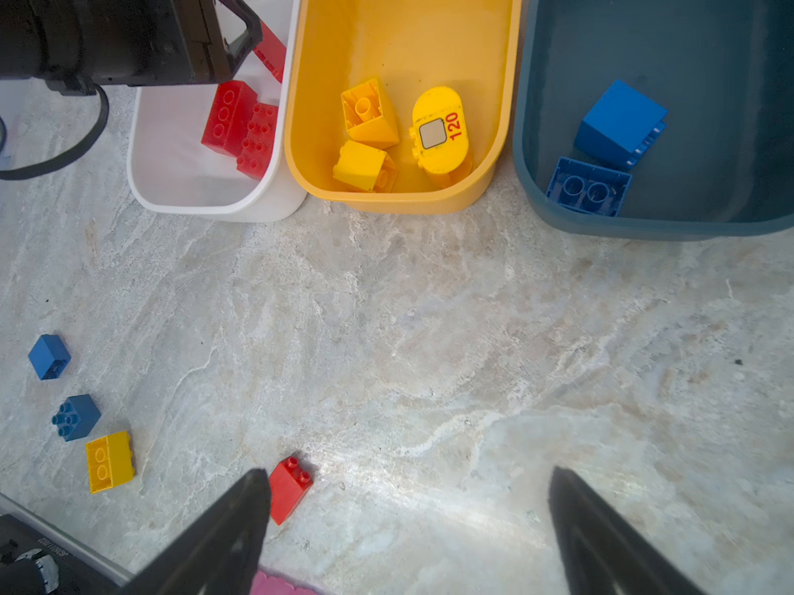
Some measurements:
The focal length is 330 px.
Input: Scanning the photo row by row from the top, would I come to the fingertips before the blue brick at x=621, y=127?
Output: No
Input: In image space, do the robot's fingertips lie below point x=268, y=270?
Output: Yes
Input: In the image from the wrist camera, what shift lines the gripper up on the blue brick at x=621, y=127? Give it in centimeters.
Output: 14.0 cm right, then 8.3 cm up
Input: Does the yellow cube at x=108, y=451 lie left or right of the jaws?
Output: Left
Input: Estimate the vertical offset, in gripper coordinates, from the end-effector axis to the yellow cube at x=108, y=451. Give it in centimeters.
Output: 19.2 cm down
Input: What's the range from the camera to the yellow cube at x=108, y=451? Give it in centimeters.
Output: 33.4 cm
